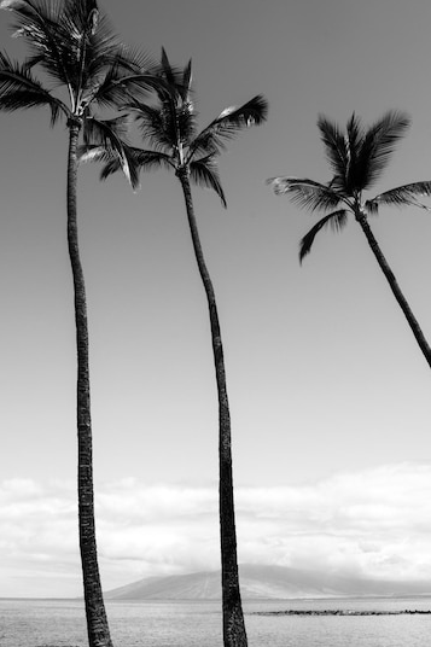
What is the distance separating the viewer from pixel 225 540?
17.2 m

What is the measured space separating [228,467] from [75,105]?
11686 mm

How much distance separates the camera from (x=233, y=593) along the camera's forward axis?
659 inches

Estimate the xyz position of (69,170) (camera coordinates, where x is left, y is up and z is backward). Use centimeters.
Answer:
(419, 437, -1710)

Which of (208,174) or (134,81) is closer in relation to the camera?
(134,81)

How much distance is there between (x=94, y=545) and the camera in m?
13.8

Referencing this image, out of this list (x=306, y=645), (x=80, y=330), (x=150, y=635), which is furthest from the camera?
(x=150, y=635)

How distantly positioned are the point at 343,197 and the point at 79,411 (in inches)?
522

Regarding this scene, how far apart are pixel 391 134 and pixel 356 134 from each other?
1.25 m

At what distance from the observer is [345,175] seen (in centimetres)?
2233

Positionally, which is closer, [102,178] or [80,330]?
[80,330]

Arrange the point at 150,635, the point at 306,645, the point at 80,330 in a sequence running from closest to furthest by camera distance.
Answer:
the point at 80,330 → the point at 306,645 → the point at 150,635

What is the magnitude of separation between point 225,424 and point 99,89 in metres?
10.8

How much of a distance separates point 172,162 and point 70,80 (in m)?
5.75

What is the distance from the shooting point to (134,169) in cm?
1918

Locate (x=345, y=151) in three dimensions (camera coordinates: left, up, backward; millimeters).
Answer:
(-4873, 6422, -22420)

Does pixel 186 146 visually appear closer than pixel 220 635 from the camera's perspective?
Yes

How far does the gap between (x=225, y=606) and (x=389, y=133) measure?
17.0 metres

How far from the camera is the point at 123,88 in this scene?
1803cm

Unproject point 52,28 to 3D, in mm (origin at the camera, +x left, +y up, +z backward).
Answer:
(4613, 8343, -17012)

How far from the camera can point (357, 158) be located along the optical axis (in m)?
22.1

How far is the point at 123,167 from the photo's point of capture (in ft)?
57.1

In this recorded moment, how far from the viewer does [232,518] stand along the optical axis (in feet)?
57.2
